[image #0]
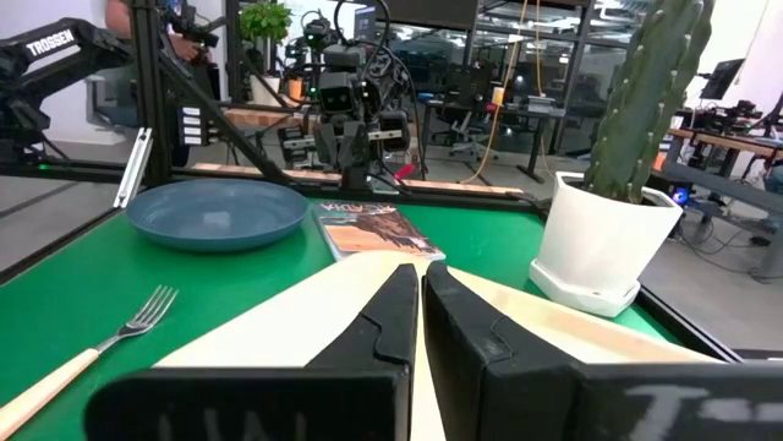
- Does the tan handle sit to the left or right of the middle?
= left
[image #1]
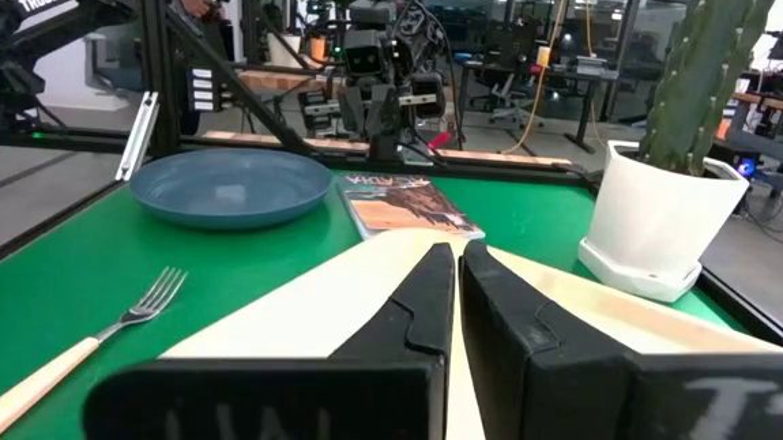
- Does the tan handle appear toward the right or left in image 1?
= left
